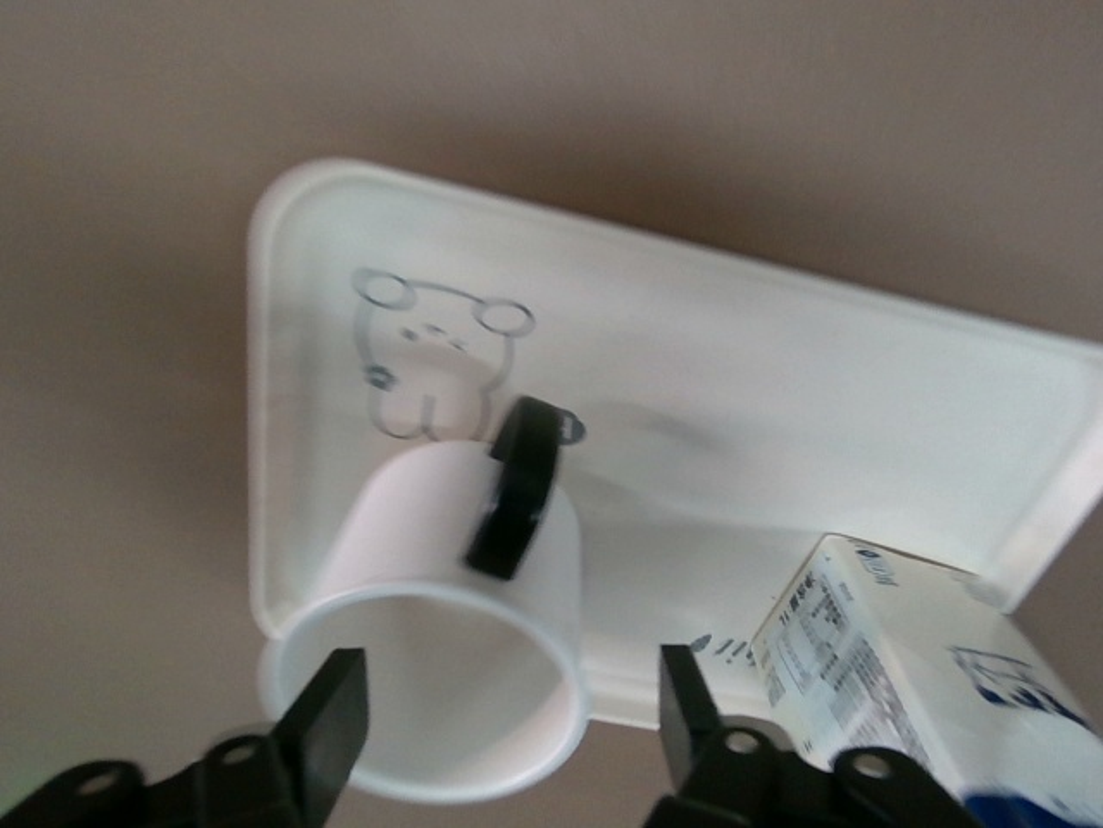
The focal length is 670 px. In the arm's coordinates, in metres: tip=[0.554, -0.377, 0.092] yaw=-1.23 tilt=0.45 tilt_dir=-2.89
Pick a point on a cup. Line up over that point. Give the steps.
Cup: at (450, 577)
Going straight down, the gripper lands at: (522, 607)
Offset right in the image ≈ -0.019 m
Offset up in the image ≈ 0.009 m
Image right, in the arm's axes = (cos(yaw), sin(yaw)) = (cos(-1.23), sin(-1.23)) = (0.334, -0.942)
Image up, in the arm's axes = (-sin(yaw), cos(yaw)) = (0.942, 0.334)
Move = offset right × image right + offset up × image up = -0.019 × (0.334, -0.942) + 0.009 × (0.942, 0.334) = (0.002, 0.021) m
Target = tip + move = (0.554, -0.377) + (0.002, 0.021) = (0.556, -0.356) m
Length of the move = √(0.002² + 0.021²) = 0.021 m
Lined up before moving (within 0.02 m)? 0.021 ≥ 0.02, so no
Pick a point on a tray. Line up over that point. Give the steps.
Tray: at (755, 406)
Going straight down, the gripper lands at: (522, 607)
Offset right in the image ≈ 0.078 m
Offset up in the image ≈ 0.018 m
Image right, in the arm's axes = (cos(yaw), sin(yaw)) = (cos(-1.23), sin(-1.23)) = (0.334, -0.942)
Image up, in the arm's axes = (-sin(yaw), cos(yaw)) = (0.942, 0.334)
Move = offset right × image right + offset up × image up = 0.078 × (0.334, -0.942) + 0.018 × (0.942, 0.334) = (0.043, -0.067) m
Target = tip + move = (0.554, -0.377) + (0.043, -0.067) = (0.597, -0.444) m
Length of the move = √(0.043² + (-0.067)²) = 0.080 m
Lined up before moving (within 0.02 m)? 0.080 ≥ 0.02, so no
